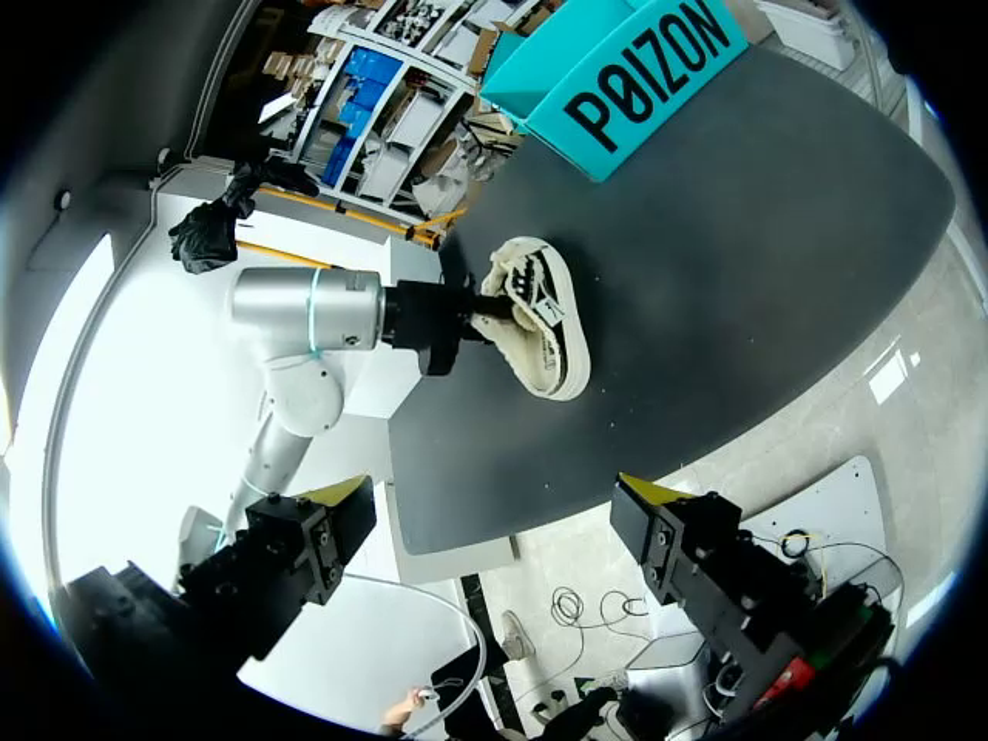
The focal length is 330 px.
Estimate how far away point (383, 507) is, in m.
1.17
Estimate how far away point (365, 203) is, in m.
2.17
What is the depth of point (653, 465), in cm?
29.4
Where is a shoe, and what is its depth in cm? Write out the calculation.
Location: (544, 346)
Edge pixels: (480, 333), (576, 310)
Span in the image = √((576 - 480)² + (333 - 310)²) = 99 px
Real span ≈ 12.4 cm
Depth = focal length · real span / span in the image = 330 · 12.4 / 99 = 41.3 cm
